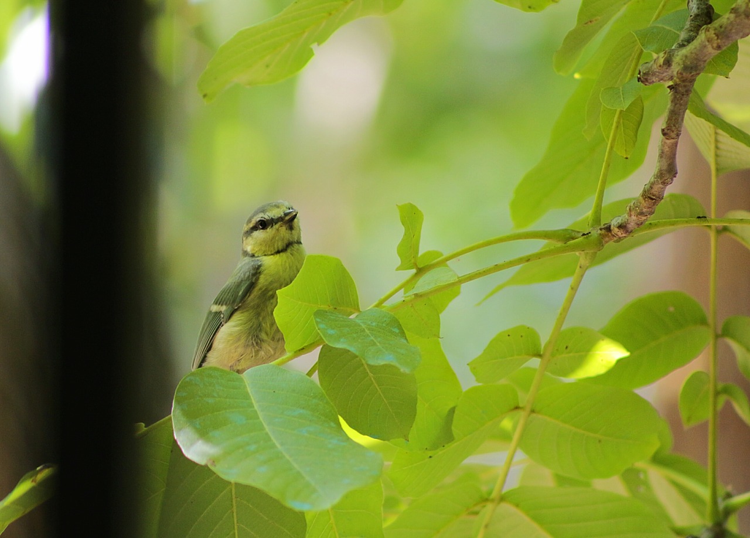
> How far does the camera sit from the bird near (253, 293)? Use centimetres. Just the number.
41.9
